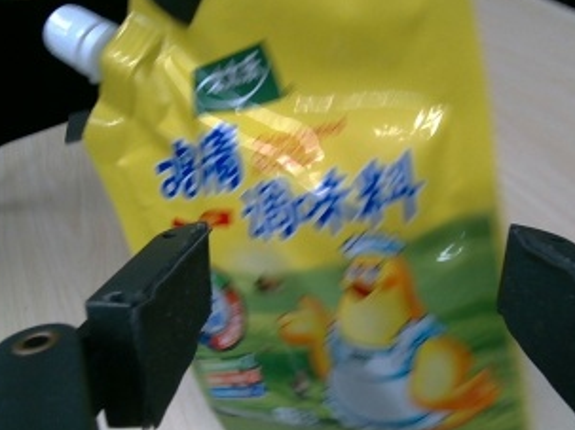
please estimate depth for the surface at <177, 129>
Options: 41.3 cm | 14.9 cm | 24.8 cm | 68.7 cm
14.9 cm

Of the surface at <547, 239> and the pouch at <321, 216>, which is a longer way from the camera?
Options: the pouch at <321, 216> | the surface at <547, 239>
the pouch at <321, 216>

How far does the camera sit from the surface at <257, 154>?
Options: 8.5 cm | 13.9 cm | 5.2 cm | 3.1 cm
13.9 cm

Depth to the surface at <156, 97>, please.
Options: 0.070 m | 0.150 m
0.150 m

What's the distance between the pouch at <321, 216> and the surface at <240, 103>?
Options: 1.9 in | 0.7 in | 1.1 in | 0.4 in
1.9 in

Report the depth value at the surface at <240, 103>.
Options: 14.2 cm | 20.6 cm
14.2 cm

